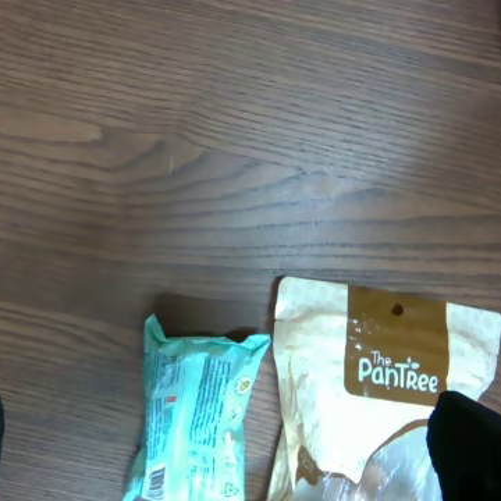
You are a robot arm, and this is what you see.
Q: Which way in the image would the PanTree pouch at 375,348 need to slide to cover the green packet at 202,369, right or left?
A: Left.
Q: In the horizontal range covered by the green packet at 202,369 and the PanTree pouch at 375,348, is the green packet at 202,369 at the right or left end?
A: Left.
